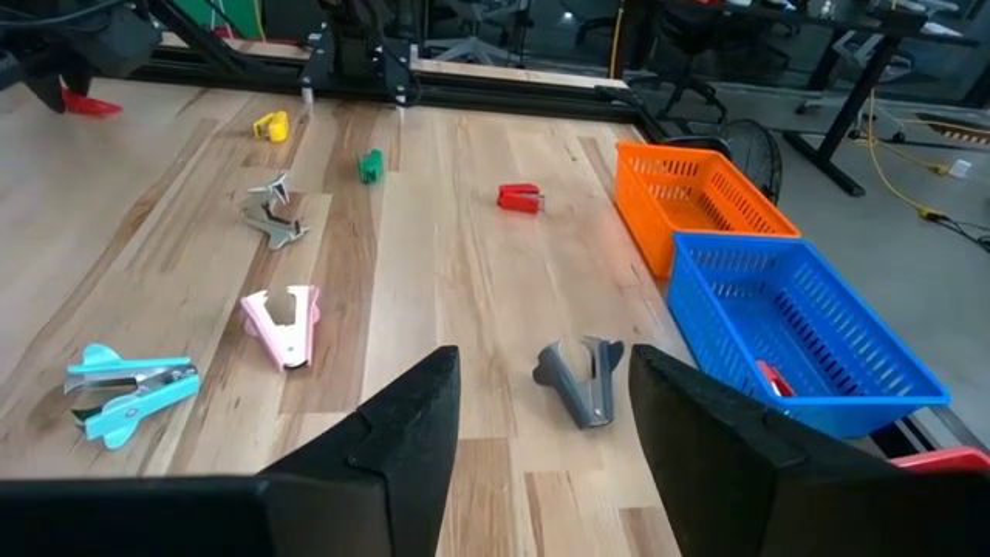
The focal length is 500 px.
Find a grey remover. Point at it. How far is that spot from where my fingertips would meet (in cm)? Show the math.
Where the fingertips would meet: pixel (554, 365), depth: about 10.9 cm
Grey remover: pixel (583, 379), depth: about 32.3 cm
Ahead = object depth - fingertip depth = 32.3 - 10.9 = 21.4 cm
Right of the fingertips: about 4.0 cm
Down from the fingertips: about 4.6 cm
Distance = sqrt(ahead^2 + right^2 + down^2) = sqrt(21.4^2 + 4.0^2 + 4.6^2) = 22.3 cm
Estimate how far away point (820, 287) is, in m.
0.363
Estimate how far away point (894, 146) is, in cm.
345.3
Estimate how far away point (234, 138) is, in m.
0.498
